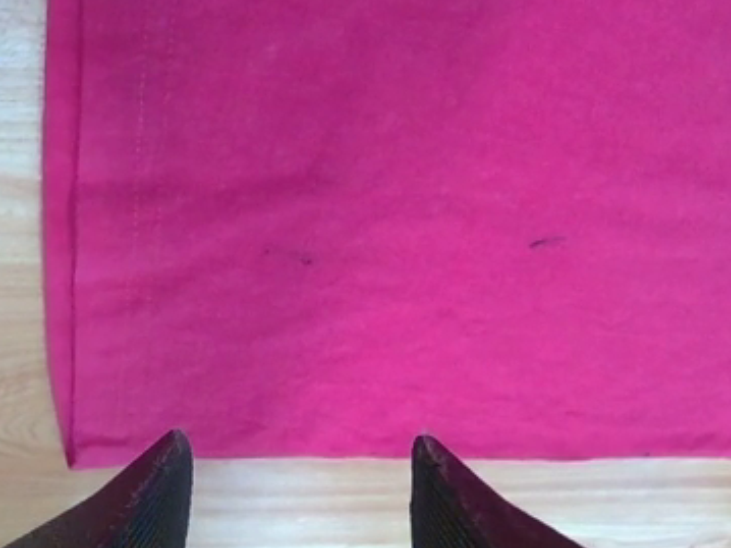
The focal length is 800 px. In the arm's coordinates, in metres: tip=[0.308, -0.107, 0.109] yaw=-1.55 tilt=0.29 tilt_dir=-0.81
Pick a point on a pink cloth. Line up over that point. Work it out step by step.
Pink cloth: pixel (538, 153)
Going straight down, the gripper lands at: (227, 203)
Gap right in the image ~ 0.093 m
Gap up in the image ~ 0.007 m
Image right, in the arm's axes = (cos(yaw), sin(yaw)) = (cos(-1.55), sin(-1.55)) = (0.021, -1.000)
Image up, in the arm's axes = (-sin(yaw), cos(yaw)) = (1.000, 0.021)
Move = gap right * image right + gap up * image up = 0.093 * (0.021, -1.000) + 0.007 * (1.000, 0.021) = (0.009, -0.093) m
Target = tip + move = (0.308, -0.107) + (0.009, -0.093) = (0.317, -0.200) m
Distance to move = sqrt(0.009**2 + (-0.093)**2) = 0.093 m
Already lined up (within 0.02 m)? 0.093 >= 0.02, so no
